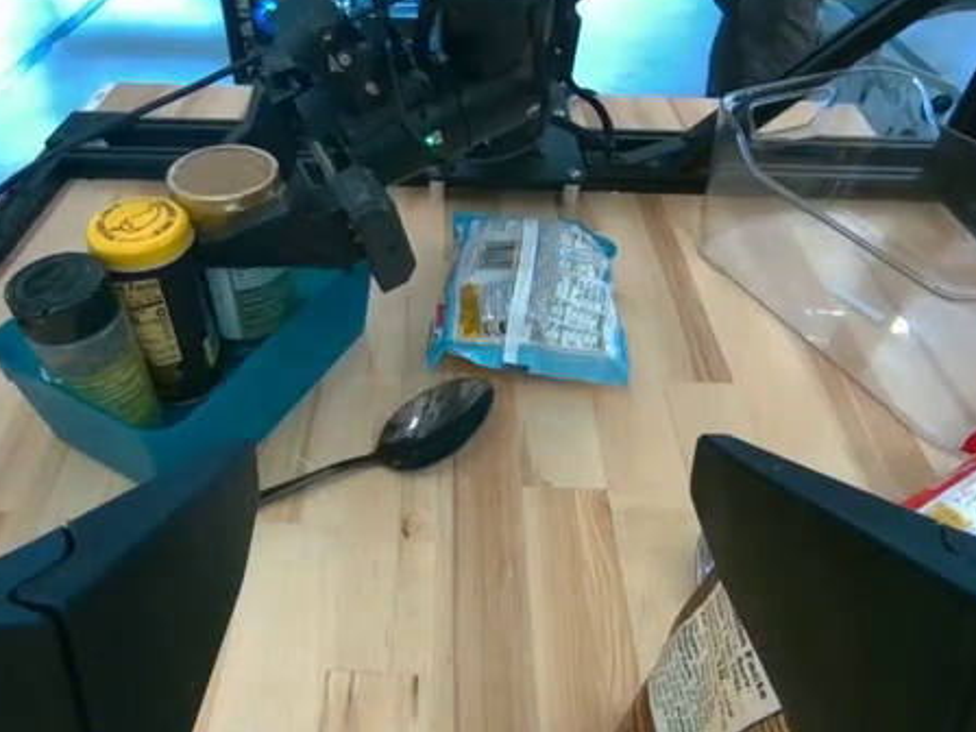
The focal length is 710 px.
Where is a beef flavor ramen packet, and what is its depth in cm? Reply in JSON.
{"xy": [528, 310], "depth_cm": 41.0}
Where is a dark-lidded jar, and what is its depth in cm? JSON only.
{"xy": [62, 301], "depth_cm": 30.7}
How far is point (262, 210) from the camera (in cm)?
35.2
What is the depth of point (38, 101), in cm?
261.3
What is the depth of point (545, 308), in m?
0.411
